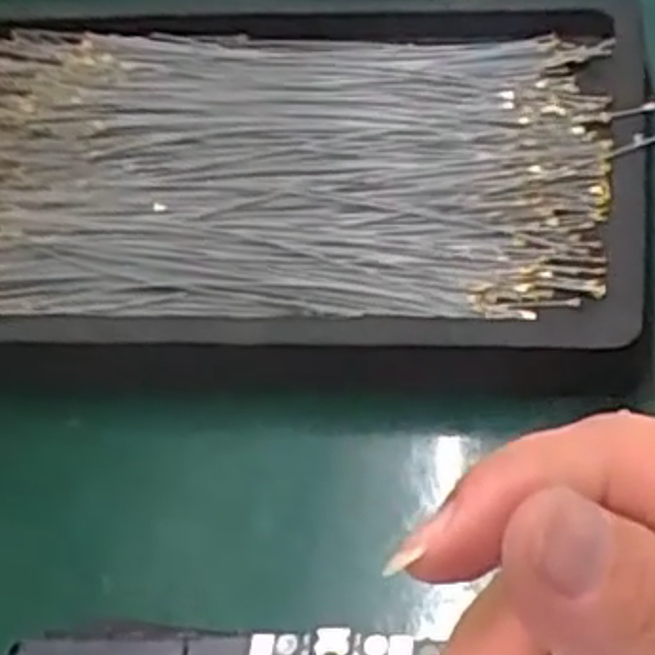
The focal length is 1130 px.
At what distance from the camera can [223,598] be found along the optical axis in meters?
0.295

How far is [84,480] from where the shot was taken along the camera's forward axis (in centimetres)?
32.2

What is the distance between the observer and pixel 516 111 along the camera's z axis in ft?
1.183

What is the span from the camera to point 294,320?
0.318 meters

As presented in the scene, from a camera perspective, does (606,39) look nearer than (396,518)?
No

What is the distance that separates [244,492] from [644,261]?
0.429 ft

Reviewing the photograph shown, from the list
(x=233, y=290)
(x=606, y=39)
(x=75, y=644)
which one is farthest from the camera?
(x=606, y=39)

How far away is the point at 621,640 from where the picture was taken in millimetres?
151

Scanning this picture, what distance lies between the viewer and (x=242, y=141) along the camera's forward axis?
368 millimetres

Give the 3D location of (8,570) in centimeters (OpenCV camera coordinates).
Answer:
(-8.4, 6.5, 30.9)

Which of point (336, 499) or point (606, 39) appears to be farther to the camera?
point (606, 39)

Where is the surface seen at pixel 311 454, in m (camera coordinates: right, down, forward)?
(-0.004, 0.035, 0.313)

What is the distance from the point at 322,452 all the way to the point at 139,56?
0.167 m

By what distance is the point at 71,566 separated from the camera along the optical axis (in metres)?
0.307

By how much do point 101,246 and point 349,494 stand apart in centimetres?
10.9

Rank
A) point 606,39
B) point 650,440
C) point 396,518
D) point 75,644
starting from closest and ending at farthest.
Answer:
point 650,440, point 75,644, point 396,518, point 606,39

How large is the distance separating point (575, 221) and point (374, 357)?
2.95 inches

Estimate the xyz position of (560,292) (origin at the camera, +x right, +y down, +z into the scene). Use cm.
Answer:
(6.6, -1.0, 31.8)

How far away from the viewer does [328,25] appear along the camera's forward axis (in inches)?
15.91

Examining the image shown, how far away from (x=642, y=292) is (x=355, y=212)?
8.7 centimetres

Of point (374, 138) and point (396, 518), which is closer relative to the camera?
point (396, 518)

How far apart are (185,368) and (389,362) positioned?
0.189 feet

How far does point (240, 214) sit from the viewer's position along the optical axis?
0.347 metres
